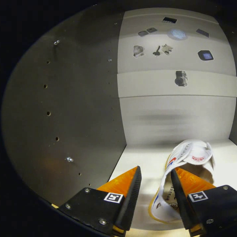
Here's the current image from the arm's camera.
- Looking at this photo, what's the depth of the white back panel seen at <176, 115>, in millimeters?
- The depth is 225 millimeters.
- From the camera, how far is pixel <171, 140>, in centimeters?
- That's 25.0 centimeters.
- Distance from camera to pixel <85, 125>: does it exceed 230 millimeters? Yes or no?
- no
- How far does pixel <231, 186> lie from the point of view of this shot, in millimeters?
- 60 millimeters or so.
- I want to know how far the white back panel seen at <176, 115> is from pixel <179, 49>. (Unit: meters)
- 0.193 meters or so.
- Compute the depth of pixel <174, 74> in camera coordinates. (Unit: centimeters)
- Roughly 19.9 centimeters from the viewpoint.
